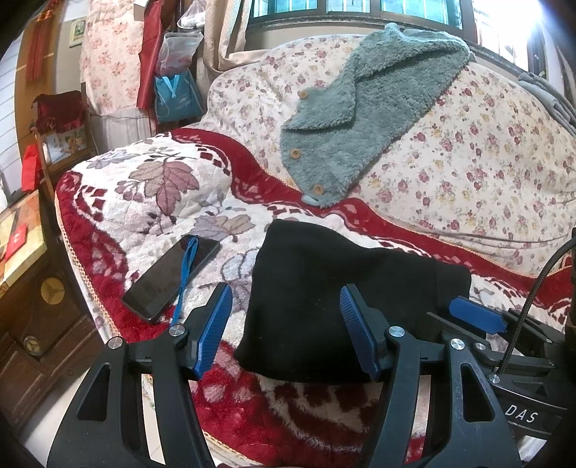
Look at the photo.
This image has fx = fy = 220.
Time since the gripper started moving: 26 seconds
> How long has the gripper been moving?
26 seconds
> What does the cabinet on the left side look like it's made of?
Dark wood
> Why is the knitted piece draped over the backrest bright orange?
It isn't orange; the knitted piece on the backrest is grey-blue.
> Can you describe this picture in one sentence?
A robot gripper with black and blue fingers reaches toward a dark folded garment on a seat covered in red and cream leaf-patterned fabric, with a phone-like device and a grey-blue knitted piece nearby.
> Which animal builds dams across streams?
The beaver
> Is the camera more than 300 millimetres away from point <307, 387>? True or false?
False
